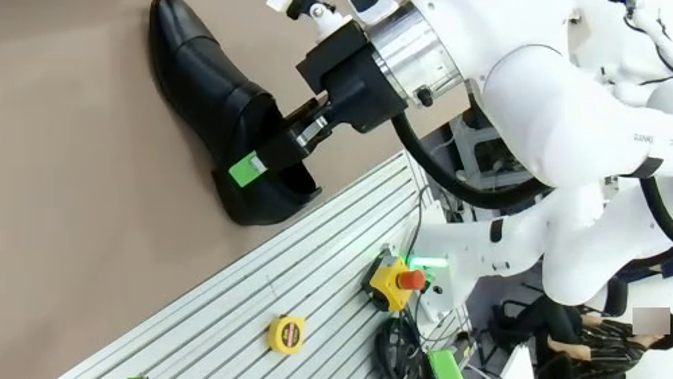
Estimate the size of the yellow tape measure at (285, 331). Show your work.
Actual size ≈ 5.9 cm
Edge pixels: (283, 353), (287, 316)
Apparent size = sqrt((287 - 283)^2 + (353 - 316)^2) = 37 px
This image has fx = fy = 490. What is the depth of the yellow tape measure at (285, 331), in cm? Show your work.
Depth = focal length * actual size / apparent size = 490 * 5.9 / 37 = 78.1 cm
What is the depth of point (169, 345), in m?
0.637
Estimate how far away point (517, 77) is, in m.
0.354
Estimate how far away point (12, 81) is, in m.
0.389
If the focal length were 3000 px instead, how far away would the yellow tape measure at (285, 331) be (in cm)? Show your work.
Depth = focal length * actual size / apparent size = 3000 * 5.9 / 37 = 478.4 cm
